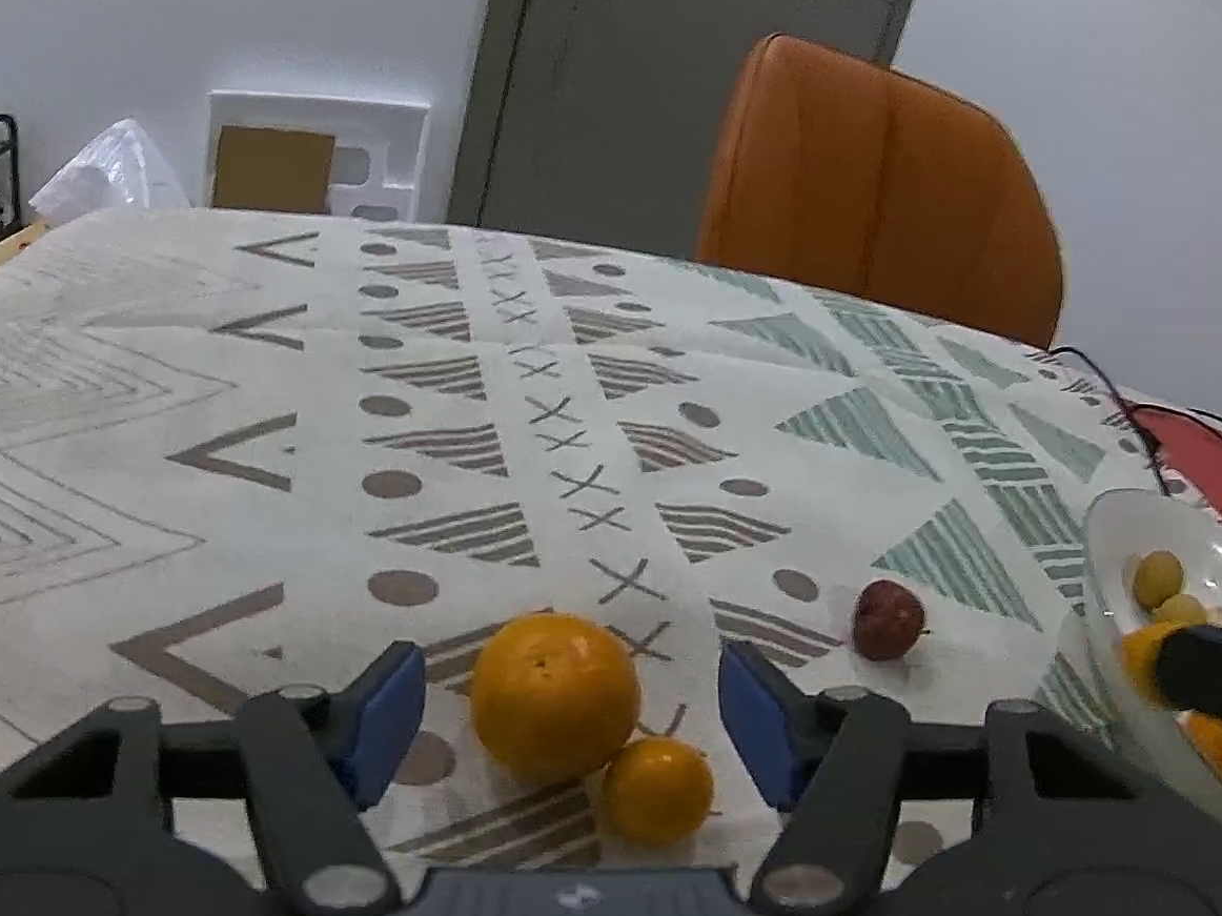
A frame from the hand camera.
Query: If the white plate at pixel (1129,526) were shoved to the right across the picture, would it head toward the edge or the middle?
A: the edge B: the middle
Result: A: the edge
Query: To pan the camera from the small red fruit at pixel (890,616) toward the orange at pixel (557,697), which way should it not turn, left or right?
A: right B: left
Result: A: right
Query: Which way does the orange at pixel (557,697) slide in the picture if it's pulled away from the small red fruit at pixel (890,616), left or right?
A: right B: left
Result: B: left
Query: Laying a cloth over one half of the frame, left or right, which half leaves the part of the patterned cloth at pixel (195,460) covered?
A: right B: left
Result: B: left
